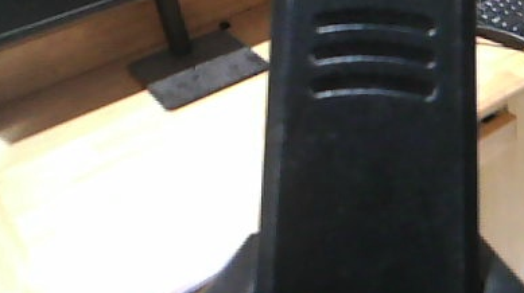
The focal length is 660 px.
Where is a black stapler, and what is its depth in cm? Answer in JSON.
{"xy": [367, 155], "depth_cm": 9.7}
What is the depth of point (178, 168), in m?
0.80
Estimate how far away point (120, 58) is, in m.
1.06
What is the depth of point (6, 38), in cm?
79.6
